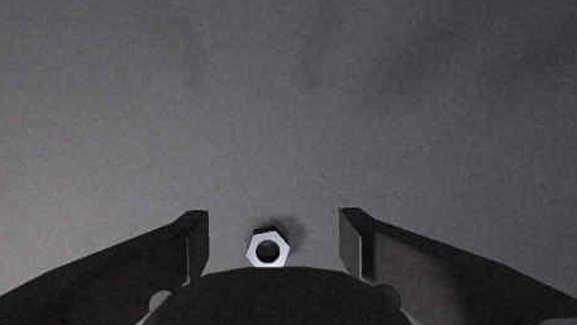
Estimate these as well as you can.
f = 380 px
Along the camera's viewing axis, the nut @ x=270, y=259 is 26.0 centimeters out.
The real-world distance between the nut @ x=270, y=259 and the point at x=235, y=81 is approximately 12.4 centimeters.
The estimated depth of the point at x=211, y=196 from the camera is 25.9 centimeters.
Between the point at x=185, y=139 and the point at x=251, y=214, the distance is 6.9 centimeters.
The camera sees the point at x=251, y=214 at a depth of 26.3 centimeters.
